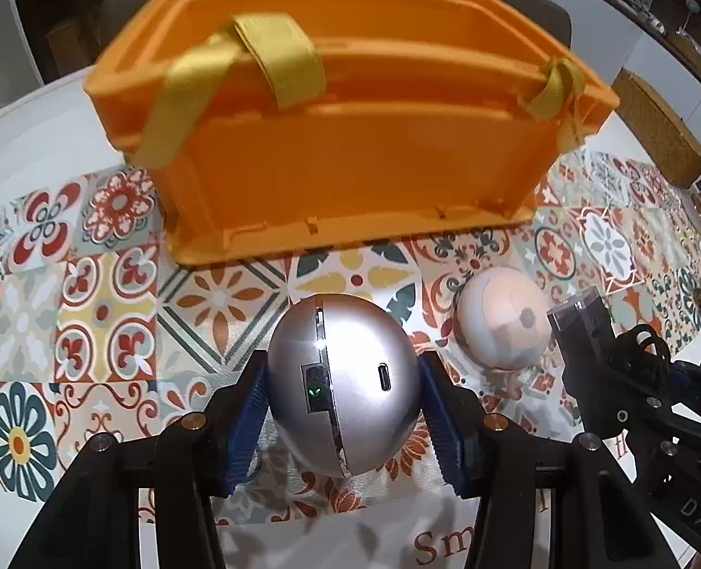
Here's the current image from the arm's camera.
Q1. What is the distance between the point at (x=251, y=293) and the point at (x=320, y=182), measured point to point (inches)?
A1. ~3.3 inches.

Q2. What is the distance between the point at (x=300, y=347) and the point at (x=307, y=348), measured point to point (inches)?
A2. ~0.1 inches.

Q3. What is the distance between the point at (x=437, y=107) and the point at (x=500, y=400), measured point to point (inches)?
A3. ~7.1 inches.

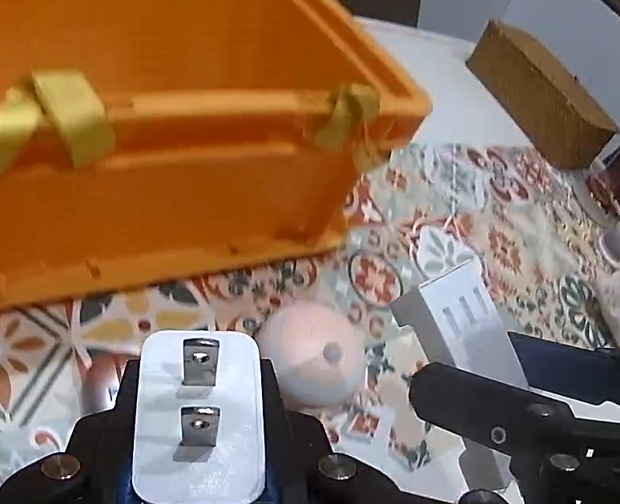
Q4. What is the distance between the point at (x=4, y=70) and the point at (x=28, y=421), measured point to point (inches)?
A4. ~9.8 inches.

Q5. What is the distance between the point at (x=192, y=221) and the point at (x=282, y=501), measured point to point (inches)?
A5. ~8.9 inches.

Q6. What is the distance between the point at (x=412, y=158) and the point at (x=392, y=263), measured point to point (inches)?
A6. ~6.4 inches.

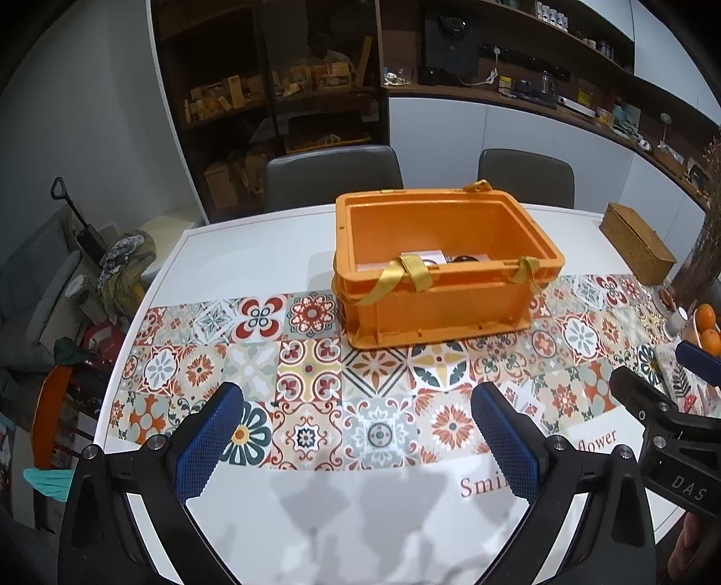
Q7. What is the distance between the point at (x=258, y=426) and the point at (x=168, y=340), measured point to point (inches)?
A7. ~10.2 inches.

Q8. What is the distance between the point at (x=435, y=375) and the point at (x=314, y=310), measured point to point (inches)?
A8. ~8.5 inches.

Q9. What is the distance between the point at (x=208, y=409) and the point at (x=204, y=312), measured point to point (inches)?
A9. ~17.4 inches.

